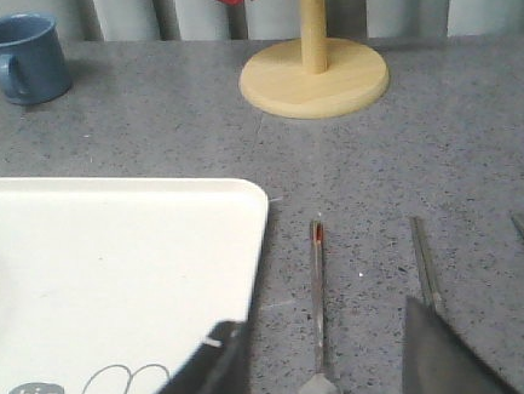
The tray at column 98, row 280: nearer than 0.6 meters to the end effector's fingertips? (yes/no) Yes.
